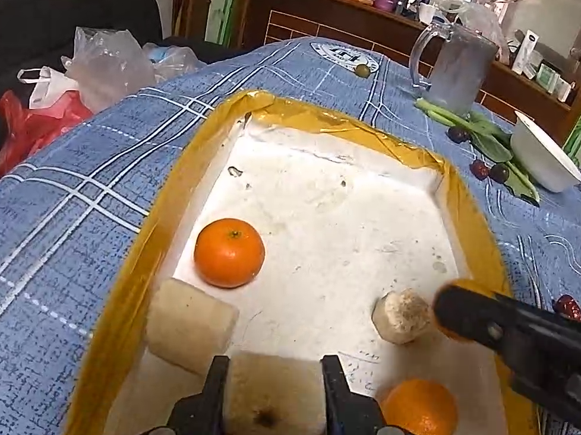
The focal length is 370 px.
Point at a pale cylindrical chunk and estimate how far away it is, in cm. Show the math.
Pixel: (190, 325)
Edges: (148, 309), (228, 345)
Apparent span = √((228 - 148)² + (345 - 309)²) = 88 px
Actual span ≈ 3.4 cm
Depth = focal length · actual span / apparent span = 370 · 3.4 / 88 = 14.3 cm
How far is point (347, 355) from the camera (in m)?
0.176
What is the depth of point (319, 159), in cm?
28.5
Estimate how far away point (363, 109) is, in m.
0.392
